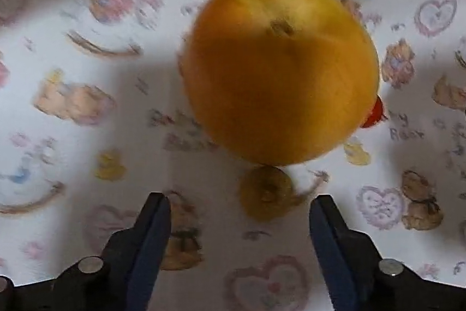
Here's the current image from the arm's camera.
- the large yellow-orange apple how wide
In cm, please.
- 7.6cm
